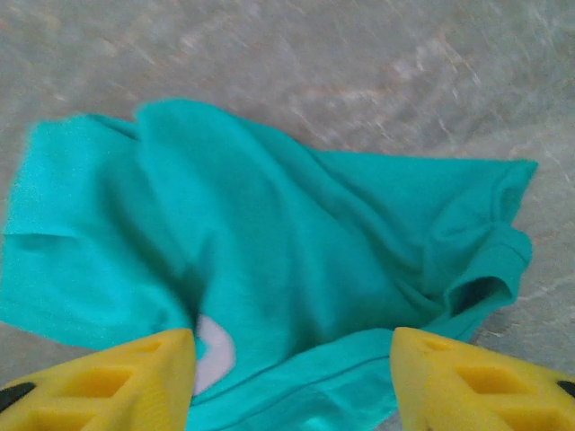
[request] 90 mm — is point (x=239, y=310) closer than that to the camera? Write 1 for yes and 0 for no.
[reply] 0
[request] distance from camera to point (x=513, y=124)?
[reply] Roughly 146 mm.
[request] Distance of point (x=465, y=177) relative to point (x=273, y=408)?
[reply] Roughly 130 mm.
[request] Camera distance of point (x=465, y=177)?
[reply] Roughly 148 mm.
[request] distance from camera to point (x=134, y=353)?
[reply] Roughly 75 mm.
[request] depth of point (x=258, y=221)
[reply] Roughly 156 mm.
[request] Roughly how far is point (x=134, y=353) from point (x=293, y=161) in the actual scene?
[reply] Roughly 113 mm.
